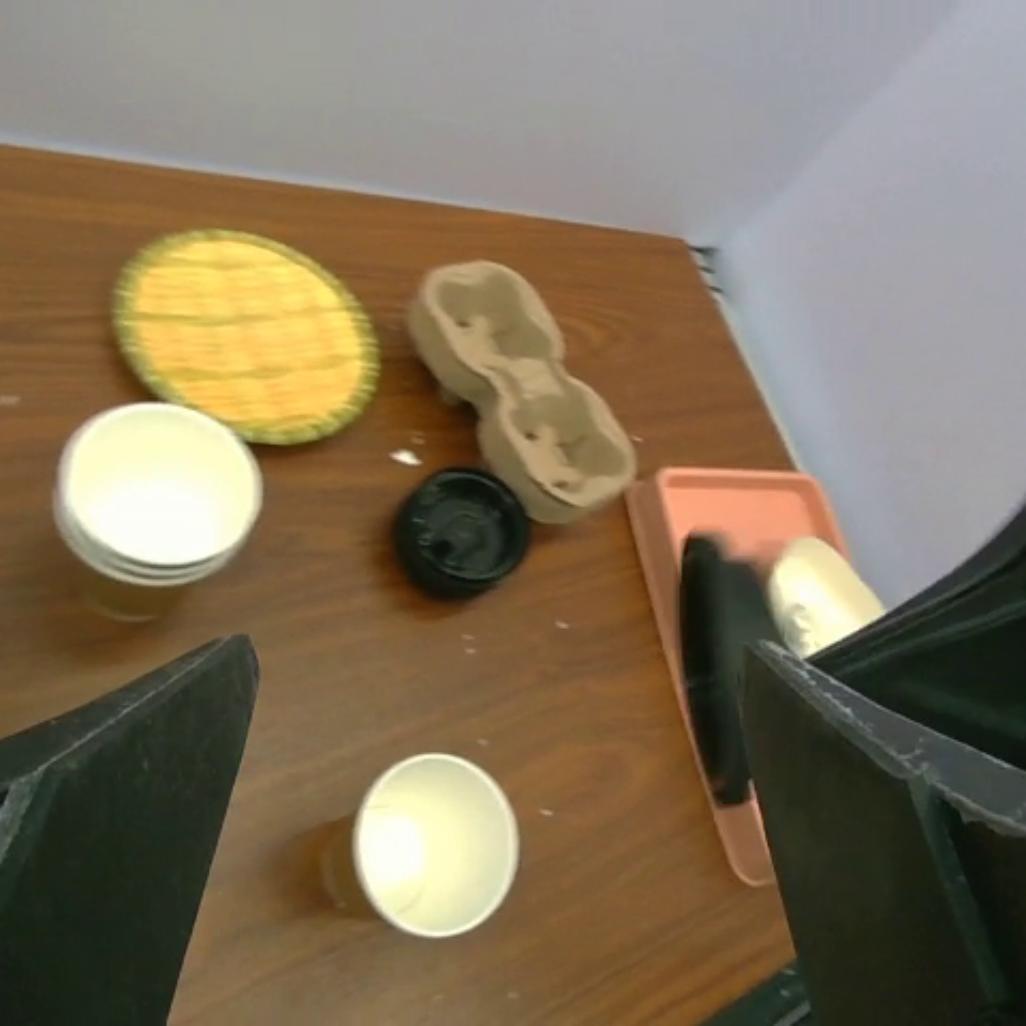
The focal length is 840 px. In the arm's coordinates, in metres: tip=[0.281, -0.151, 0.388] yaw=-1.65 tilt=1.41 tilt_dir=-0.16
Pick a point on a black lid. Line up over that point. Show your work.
Black lid: at (462, 529)
Going straight down, the gripper lands at: (158, 898)
Gap right in the image: about 0.143 m
Gap up in the image: about 0.245 m
Image right, in the arm's axes = (cos(yaw), sin(yaw)) = (cos(-1.65), sin(-1.65)) = (-0.079, -0.997)
Image up, in the arm's axes = (-sin(yaw), cos(yaw)) = (0.997, -0.079)
Move = gap right * image right + gap up * image up = 0.143 * (-0.079, -0.997) + 0.245 * (0.997, -0.079) = (0.233, -0.162) m
Goal = tip + move = (0.281, -0.151) + (0.233, -0.162) = (0.514, -0.313) m
Distance to move = sqrt(0.233^2 + (-0.162)^2) = 0.284 m
Lined up before the move (within 0.02 m)? 0.284 >= 0.02, so no
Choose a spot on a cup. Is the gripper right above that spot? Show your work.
Cup: at (157, 482)
Going straight down, the gripper lands at: (158, 898)
Gap right in the image: about -0.056 m
Gap up in the image: about 0.169 m
Image right, in the arm's axes = (cos(yaw), sin(yaw)) = (cos(-1.65), sin(-1.65)) = (-0.079, -0.997)
Image up, in the arm's axes = (-sin(yaw), cos(yaw)) = (0.997, -0.079)
Move = gap right * image right + gap up * image up = -0.056 * (-0.079, -0.997) + 0.169 * (0.997, -0.079) = (0.173, 0.042) m
Goal = tip + move = (0.281, -0.151) + (0.173, 0.042) = (0.454, -0.109) m
Distance to move = sqrt(0.173^2 + 0.042^2) = 0.178 m
Lined up (within 0.02 m)? 0.178 >= 0.02, so no
